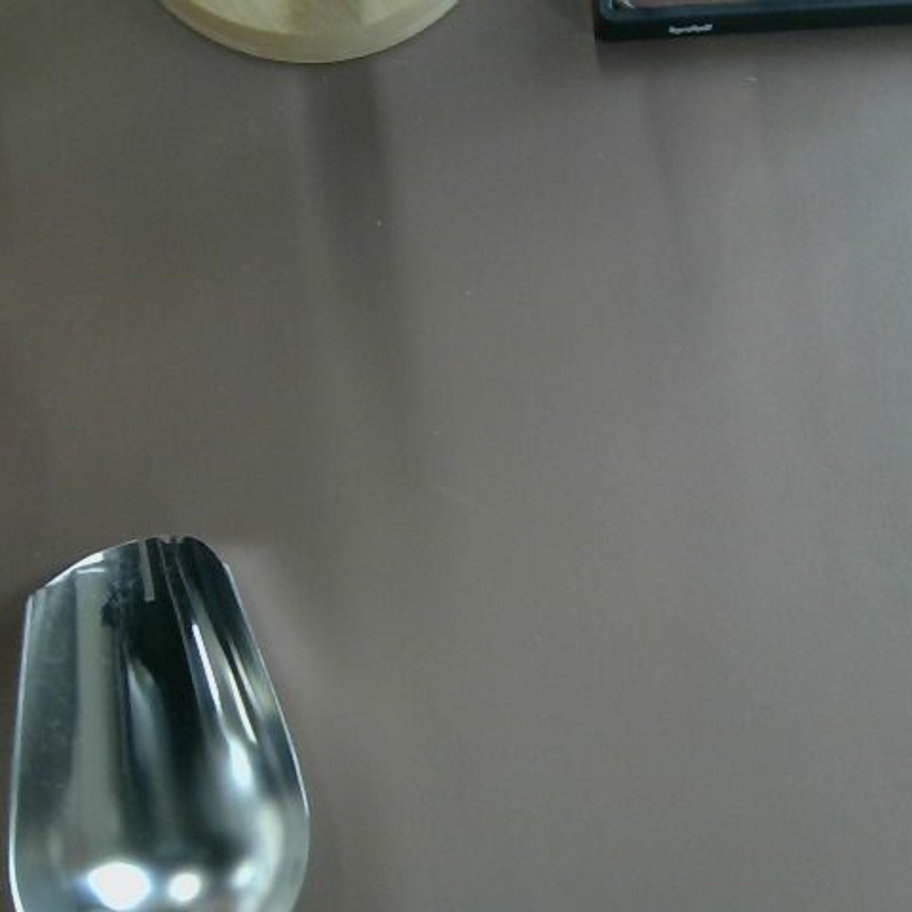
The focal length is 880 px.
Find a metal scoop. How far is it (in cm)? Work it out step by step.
Location: (154, 762)
Edges: (16, 724), (285, 724)
Apparent span = 285 - 16 = 269 px
True span ≈ 8.8 cm
Depth = focal length × true span / apparent span = 880 × 8.8 / 269 = 28.8 cm
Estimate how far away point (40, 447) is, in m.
0.32
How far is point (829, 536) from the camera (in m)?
0.33
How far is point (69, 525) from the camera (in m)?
0.32
